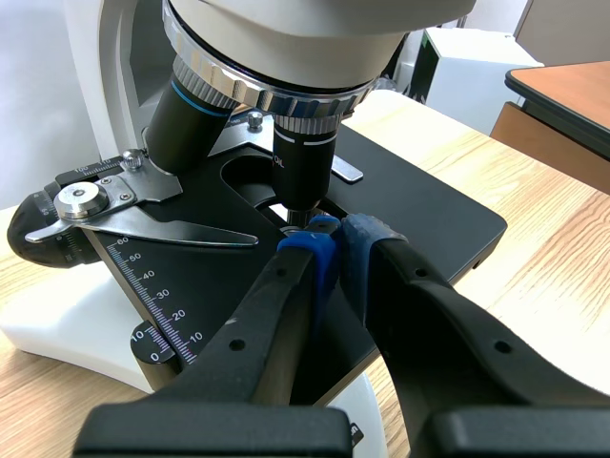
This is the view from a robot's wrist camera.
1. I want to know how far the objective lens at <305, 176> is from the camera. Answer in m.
It's 0.133 metres away.
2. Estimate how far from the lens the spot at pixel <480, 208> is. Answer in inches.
Close to 6.5 inches.
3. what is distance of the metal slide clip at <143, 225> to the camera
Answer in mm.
138 millimetres, roughly.
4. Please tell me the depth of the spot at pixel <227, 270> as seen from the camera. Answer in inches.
5.0 inches, roughly.
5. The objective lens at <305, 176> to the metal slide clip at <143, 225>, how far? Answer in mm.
roughly 62 millimetres
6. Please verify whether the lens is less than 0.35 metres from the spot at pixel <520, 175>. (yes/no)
no
